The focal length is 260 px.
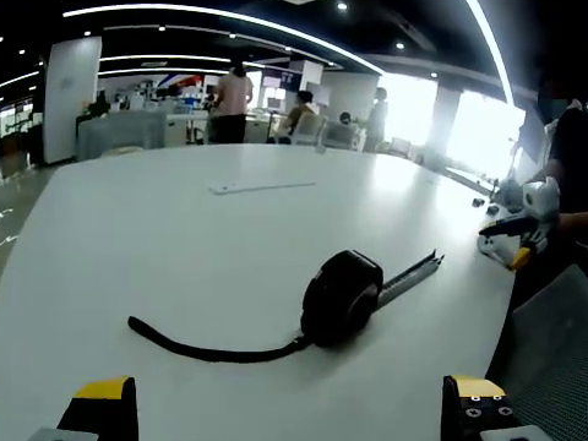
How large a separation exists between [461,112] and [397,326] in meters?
5.533

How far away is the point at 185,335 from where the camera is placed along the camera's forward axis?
0.712 ft

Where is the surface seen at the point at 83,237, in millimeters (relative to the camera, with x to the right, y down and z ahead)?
(-350, 13, 328)

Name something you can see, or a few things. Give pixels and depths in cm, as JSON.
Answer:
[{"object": "case", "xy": [343, 297], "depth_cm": 21.3}]

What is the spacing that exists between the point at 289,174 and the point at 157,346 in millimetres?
654

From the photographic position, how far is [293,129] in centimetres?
351.2

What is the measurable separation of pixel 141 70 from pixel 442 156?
6.915 meters

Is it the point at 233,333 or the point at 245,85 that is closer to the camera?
the point at 233,333

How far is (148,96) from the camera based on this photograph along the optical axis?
4.621m

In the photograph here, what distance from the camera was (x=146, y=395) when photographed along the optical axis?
149 millimetres

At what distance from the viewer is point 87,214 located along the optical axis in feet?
1.289

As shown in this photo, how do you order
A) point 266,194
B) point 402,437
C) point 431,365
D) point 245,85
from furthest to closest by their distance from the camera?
point 245,85 → point 266,194 → point 431,365 → point 402,437

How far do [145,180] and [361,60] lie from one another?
5.999 m

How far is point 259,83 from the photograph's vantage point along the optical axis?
167.56 inches

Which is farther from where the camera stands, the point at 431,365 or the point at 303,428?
the point at 431,365

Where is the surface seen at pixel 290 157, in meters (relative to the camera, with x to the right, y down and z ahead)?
(-0.014, -0.261, 1.051)

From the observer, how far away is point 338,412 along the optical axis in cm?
16.7

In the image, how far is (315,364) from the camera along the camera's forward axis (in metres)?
0.211
